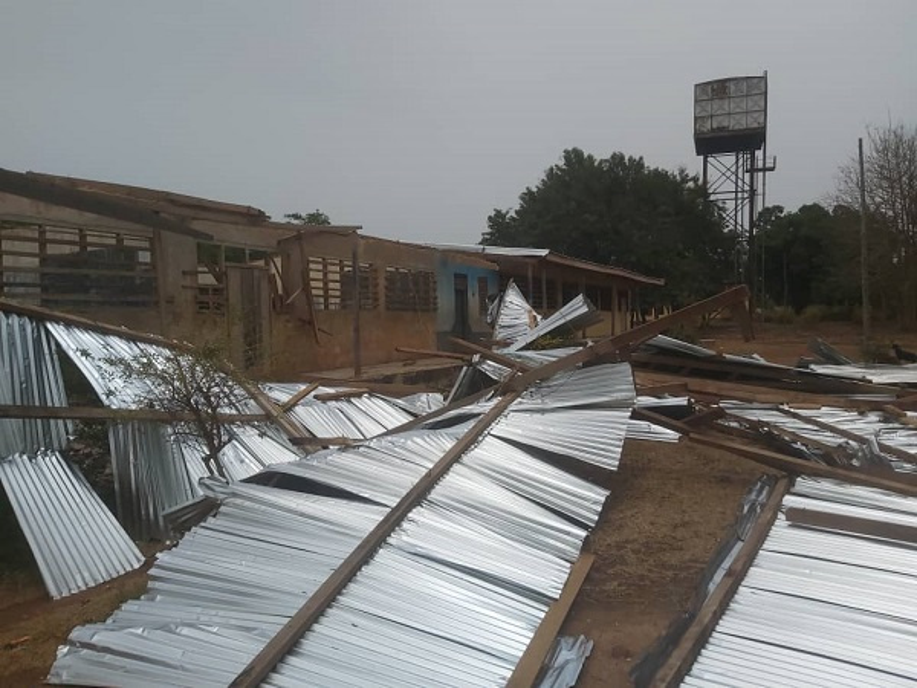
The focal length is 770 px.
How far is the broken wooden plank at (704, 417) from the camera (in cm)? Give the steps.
Endpoints: (685, 424), (724, 410)
Real span: about 39.3 cm
Apparent span = sqrt((724 - 685)^2 + (424 - 410)^2) = 41 px
Distance from the camera = focal length * real span / apparent span = 770 * 39.3 / 41 = 738.1 cm
